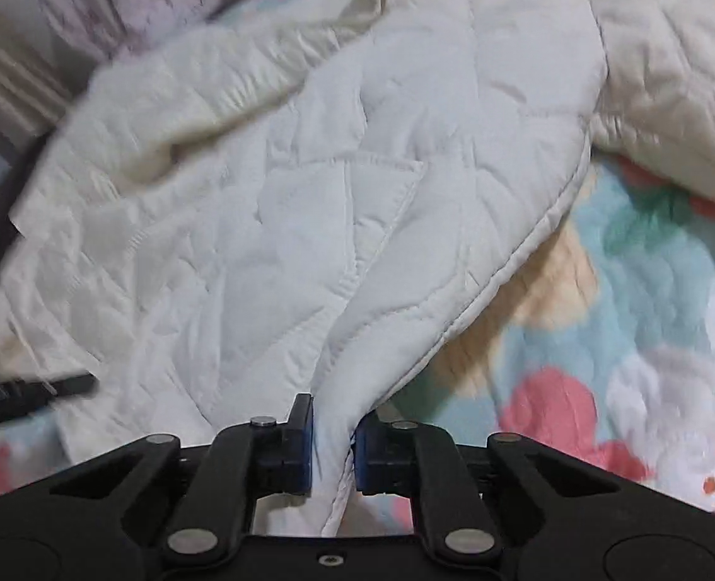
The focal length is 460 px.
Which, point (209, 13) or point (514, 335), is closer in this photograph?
point (514, 335)

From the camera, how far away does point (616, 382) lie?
16.7cm

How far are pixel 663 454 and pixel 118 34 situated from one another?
1.086 metres

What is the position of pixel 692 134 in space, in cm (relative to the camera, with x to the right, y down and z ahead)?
(15.5, -7.2, 16.8)

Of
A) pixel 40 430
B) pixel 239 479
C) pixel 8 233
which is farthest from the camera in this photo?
pixel 8 233

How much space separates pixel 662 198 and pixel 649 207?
0.010 m

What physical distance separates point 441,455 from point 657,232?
0.173 meters

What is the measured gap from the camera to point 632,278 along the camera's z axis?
0.608ft

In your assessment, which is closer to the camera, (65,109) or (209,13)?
(209,13)

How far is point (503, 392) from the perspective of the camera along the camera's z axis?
0.618 feet

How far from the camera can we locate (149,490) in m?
0.068

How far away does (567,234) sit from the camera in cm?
20.9

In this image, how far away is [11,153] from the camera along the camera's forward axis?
1172 mm

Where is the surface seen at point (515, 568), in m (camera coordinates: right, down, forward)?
(0.021, 0.036, 0.052)

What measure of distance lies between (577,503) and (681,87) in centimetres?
20.1

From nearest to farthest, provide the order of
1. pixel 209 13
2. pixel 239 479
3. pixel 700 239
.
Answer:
pixel 239 479 < pixel 700 239 < pixel 209 13

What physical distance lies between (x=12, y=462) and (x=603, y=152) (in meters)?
0.592

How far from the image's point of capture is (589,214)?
0.210 m

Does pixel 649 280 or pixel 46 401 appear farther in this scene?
pixel 46 401

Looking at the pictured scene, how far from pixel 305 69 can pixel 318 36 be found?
0.047 m

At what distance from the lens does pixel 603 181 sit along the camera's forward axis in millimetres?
215

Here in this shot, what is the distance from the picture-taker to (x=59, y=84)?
124.5 cm

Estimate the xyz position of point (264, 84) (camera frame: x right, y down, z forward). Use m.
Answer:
(-0.075, -0.170, 0.358)
